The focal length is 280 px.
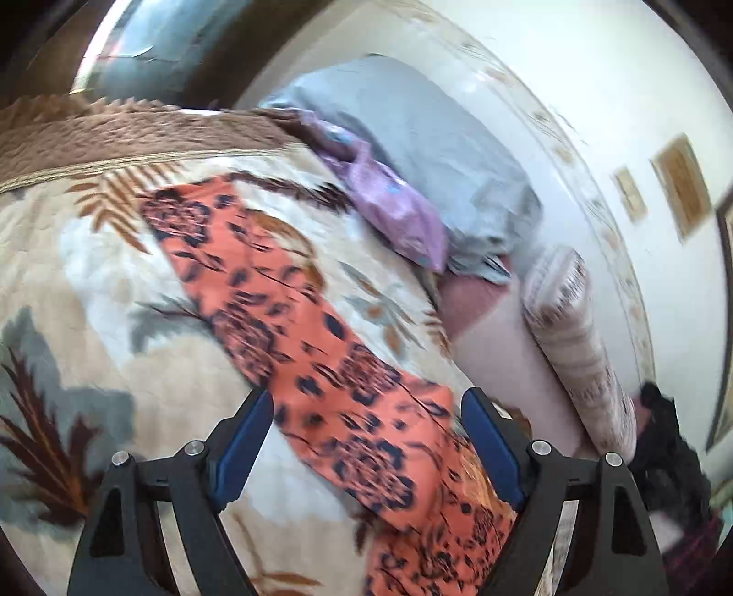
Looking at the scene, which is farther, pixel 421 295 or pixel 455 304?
pixel 455 304

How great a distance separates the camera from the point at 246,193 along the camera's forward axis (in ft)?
0.902

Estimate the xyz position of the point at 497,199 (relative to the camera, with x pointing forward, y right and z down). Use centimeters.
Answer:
(53.2, 29.1, -25.4)

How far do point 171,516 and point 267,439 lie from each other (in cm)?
8.6

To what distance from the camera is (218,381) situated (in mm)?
159

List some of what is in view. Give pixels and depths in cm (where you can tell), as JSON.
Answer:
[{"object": "striped bolster pillow", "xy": [577, 349], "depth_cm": 46.4}, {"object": "grey-blue sheet", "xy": [435, 138], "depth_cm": 49.6}, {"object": "white wall", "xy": [619, 92]}, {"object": "orange floral garment", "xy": [321, 349], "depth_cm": 24.2}, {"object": "leaf-print blanket", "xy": [92, 284]}]

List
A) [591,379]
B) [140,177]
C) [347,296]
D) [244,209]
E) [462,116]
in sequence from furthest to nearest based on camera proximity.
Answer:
1. [462,116]
2. [591,379]
3. [347,296]
4. [244,209]
5. [140,177]

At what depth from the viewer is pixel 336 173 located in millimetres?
434

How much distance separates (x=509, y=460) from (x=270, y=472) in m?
0.146

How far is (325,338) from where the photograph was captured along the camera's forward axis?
0.253 meters

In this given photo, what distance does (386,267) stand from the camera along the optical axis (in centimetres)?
44.0

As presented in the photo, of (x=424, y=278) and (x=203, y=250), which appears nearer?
(x=203, y=250)

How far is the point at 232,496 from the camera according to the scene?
6.1cm

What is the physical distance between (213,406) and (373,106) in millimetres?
590

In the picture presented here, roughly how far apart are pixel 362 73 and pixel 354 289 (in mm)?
549

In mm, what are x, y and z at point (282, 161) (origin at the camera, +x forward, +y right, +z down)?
(369, -125, -232)

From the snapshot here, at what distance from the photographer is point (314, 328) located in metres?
0.250

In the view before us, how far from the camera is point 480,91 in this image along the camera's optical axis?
557mm
